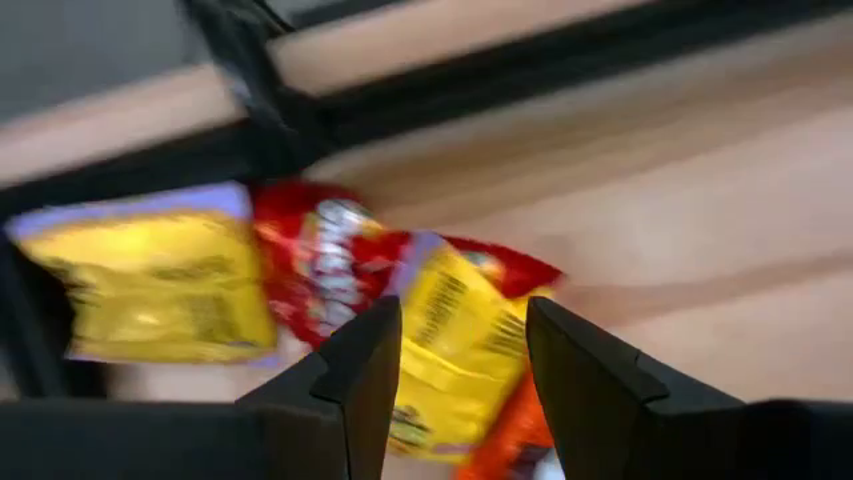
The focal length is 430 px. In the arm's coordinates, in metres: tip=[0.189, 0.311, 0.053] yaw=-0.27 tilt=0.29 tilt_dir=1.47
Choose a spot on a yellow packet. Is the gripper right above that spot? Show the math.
Yellow packet: pixel (459, 332)
Where the gripper would land: (466, 302)
Error right in the picture ≈ -0.002 m
Error up in the picture ≈ -0.010 m
Picture right, in the arm's axes = (cos(yaw), sin(yaw)) = (cos(-0.27), sin(-0.27)) = (0.964, -0.267)
Picture up, in the arm's axes = (-sin(yaw), cos(yaw)) = (0.267, 0.964)
Move = error right * picture right + error up * picture up = -0.002 * (0.964, -0.267) + (-0.010) * (0.267, 0.964) = (-0.005, -0.009) m
Goal = tip + move = (0.189, 0.311) + (-0.005, -0.009) = (0.184, 0.302) m
Length of the move = sqrt((-0.005)^2 + (-0.009)^2) = 0.010 m
Lined up (within 0.02 m)? 0.010 < 0.02, so yes
